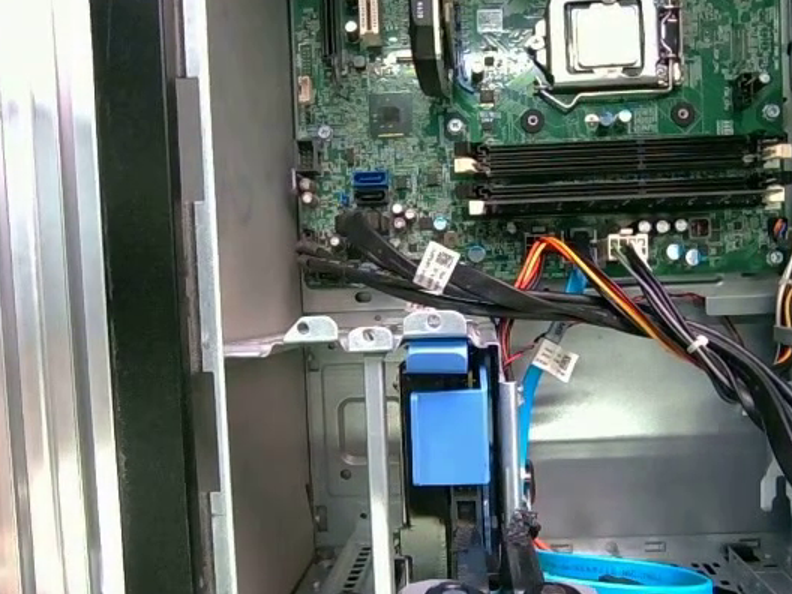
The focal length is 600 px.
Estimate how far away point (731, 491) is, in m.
0.319
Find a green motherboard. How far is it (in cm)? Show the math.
Location: (366, 116)
Edges: (296, 117), (780, 117)
Apparent size = 780 − 296 = 484 px
Real size ≈ 24.3 cm
Depth = focal length × real size ÷ apparent size = 600 × 24.3 ÷ 484 = 30.1 cm
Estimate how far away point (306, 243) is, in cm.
29.6
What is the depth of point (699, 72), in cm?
29.4
